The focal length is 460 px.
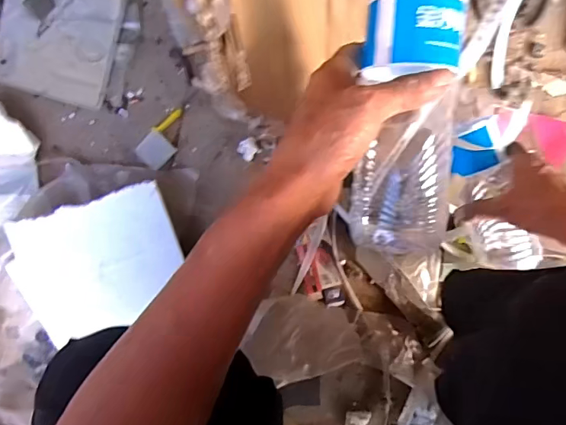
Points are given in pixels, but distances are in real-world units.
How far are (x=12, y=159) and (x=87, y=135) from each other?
8.8 cm

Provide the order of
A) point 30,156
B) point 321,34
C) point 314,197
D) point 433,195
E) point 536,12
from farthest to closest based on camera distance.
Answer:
point 30,156
point 536,12
point 321,34
point 433,195
point 314,197

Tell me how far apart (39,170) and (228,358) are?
421 mm

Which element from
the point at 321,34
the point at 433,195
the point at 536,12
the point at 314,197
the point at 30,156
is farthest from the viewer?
the point at 30,156

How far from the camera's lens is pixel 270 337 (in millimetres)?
555

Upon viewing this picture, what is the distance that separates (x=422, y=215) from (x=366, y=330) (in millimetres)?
303

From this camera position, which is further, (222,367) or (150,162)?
(150,162)

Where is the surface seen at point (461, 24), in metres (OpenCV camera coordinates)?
(0.111, -0.115, 0.290)

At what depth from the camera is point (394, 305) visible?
58.0 centimetres

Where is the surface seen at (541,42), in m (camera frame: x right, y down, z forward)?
(0.285, -0.186, 0.516)

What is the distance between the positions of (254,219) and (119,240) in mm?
331

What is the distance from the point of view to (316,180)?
0.26m

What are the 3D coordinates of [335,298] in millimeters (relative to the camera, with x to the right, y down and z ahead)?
(66, 108, 575)

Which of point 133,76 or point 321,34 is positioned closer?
point 321,34

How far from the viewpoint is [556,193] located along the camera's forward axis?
1.317 ft

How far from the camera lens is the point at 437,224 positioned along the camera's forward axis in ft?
1.02

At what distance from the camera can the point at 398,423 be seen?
58.9 cm

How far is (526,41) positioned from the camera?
0.51 m

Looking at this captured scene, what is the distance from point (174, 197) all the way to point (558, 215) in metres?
0.41

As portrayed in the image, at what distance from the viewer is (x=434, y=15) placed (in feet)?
0.92

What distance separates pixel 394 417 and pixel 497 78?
1.394ft

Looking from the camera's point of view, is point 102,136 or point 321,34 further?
point 102,136

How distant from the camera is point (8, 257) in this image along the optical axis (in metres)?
0.53
